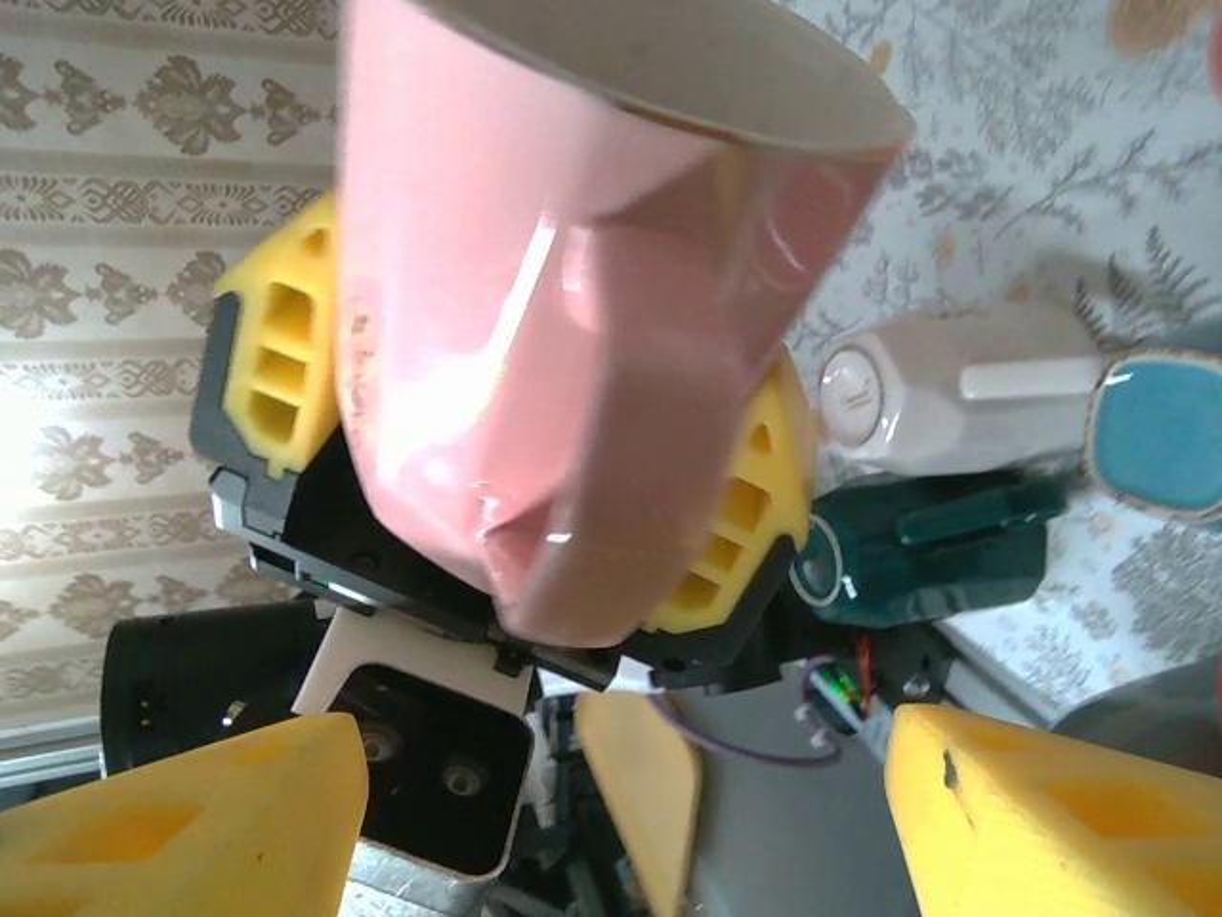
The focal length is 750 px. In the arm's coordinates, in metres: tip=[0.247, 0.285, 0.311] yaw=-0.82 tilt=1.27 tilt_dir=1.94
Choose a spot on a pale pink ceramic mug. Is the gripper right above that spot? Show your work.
Pale pink ceramic mug: pixel (600, 195)
Spot straight below the gripper: right of the picture
Gap right in the picture ≈ 0.003 m
Gap up in the picture ≈ 0.065 m
Picture right, in the arm's axes = (cos(yaw), sin(yaw)) = (cos(-0.82), sin(-0.82)) = (0.682, -0.731)
Picture up, in the arm's axes = (-sin(yaw), cos(yaw)) = (0.731, 0.682)
Move = gap right × picture right + gap up × picture up = 0.003 × (0.682, -0.731) + 0.065 × (0.731, 0.682) = (0.050, 0.042) m
New position = tip + move = (0.247, 0.285) + (0.050, 0.042) = (0.297, 0.327) m
Distance to move = √(0.050² + 0.042²) = 0.065 m
Lined up (within 0.02 m)? 0.065 ≥ 0.02, so no
